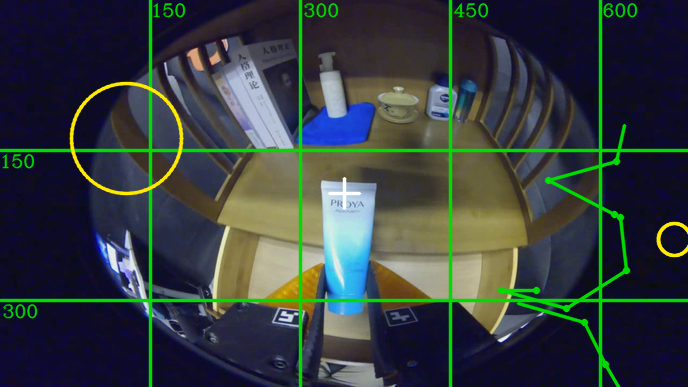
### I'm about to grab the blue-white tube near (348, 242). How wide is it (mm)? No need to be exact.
33 mm

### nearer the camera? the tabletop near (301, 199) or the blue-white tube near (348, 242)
the blue-white tube

